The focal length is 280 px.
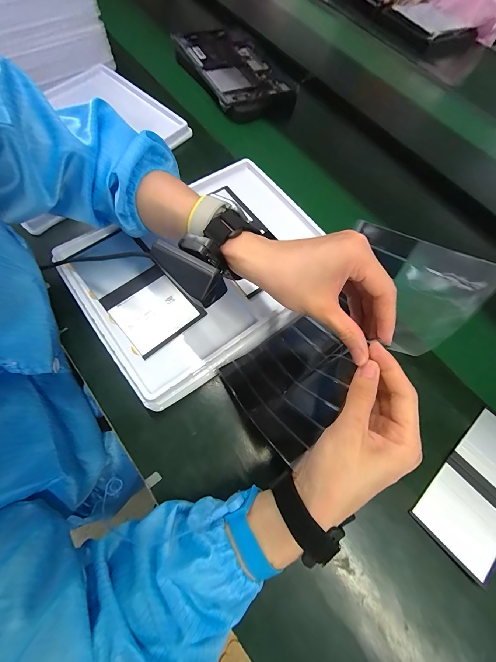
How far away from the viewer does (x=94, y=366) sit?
35.0cm

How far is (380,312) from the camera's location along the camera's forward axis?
22.9cm

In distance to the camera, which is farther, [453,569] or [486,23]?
[486,23]

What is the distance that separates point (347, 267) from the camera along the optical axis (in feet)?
0.697

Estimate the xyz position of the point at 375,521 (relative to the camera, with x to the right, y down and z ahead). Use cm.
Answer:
(14.0, 20.9, 30.2)

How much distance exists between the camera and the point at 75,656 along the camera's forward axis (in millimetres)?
194

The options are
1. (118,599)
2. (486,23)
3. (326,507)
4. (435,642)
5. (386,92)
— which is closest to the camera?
(326,507)

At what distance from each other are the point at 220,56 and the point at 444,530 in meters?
0.872

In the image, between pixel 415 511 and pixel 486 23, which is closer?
pixel 415 511

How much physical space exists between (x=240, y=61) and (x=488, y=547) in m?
0.890

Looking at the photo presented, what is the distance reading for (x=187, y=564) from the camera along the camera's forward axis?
0.209m

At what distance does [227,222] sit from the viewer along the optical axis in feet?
0.783

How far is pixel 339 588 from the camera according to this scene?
273mm

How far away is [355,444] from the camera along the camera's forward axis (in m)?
0.204

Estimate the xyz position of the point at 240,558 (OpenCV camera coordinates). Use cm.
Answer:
(-0.6, 17.9, 21.7)

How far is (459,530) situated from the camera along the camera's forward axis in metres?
0.301

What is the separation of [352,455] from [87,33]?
0.775 m

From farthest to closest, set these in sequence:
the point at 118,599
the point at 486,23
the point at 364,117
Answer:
the point at 486,23
the point at 364,117
the point at 118,599

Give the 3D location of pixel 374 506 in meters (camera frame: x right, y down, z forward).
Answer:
(0.142, 0.196, 0.309)

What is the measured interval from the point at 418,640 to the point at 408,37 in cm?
119.8

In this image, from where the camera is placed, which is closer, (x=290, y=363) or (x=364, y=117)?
(x=290, y=363)

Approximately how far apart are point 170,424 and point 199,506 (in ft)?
0.333

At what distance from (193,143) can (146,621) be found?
0.641 m
